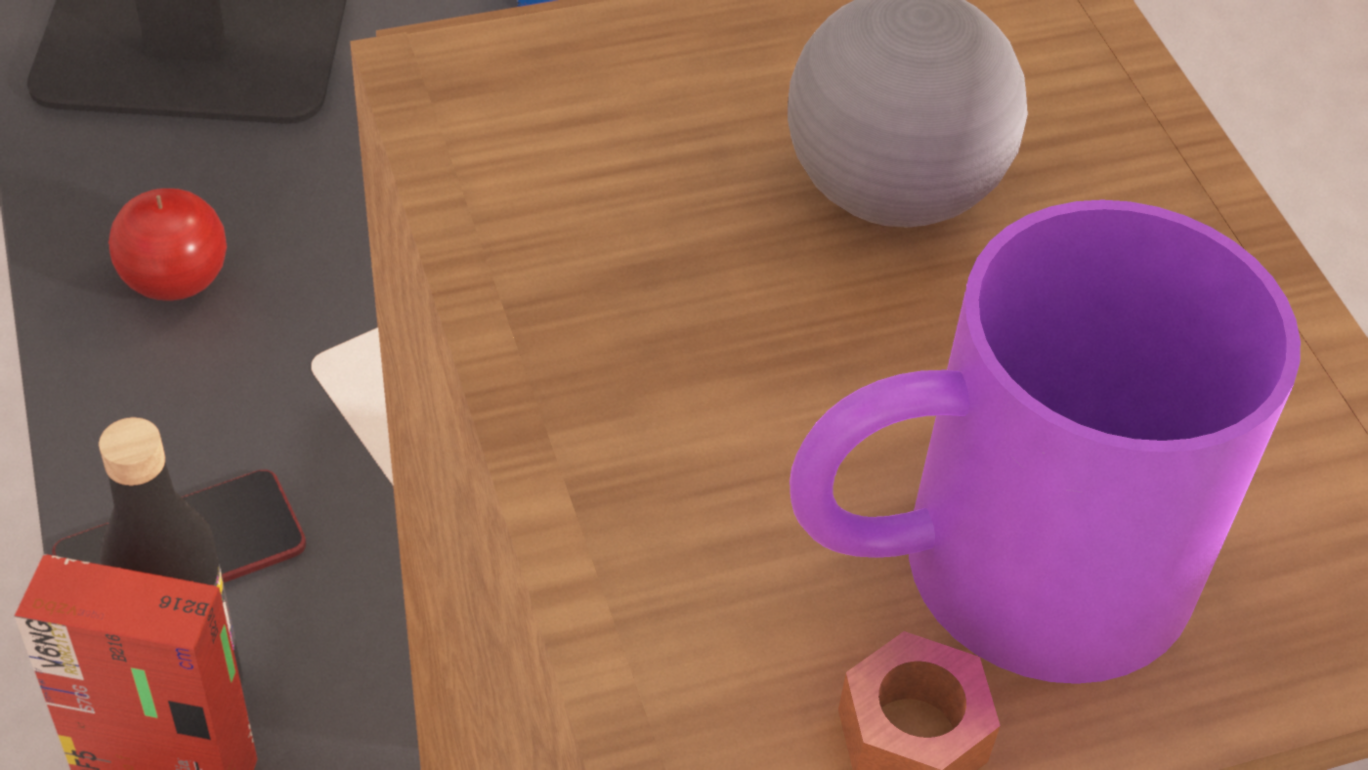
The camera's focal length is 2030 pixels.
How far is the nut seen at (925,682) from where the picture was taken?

48.0 cm

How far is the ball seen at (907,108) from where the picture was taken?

53.7 cm

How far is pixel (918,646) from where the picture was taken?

47.6 cm

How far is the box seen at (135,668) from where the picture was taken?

103.8 cm

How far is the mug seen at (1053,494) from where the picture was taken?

44.0 cm

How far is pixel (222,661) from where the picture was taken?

106.5 cm

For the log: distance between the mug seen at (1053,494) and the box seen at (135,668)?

70.8 cm

